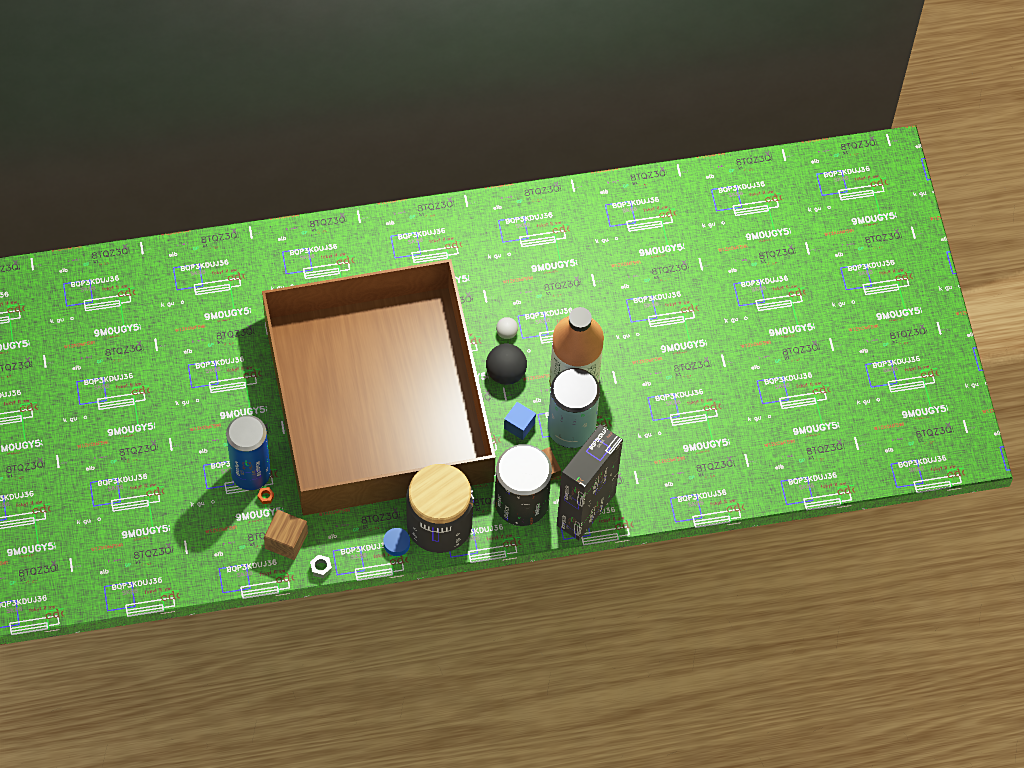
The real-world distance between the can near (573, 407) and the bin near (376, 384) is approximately 0.3 metres.
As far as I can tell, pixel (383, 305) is 4.4 metres from the camera.
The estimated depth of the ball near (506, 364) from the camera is 4.3 metres.
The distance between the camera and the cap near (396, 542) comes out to 4.2 metres.
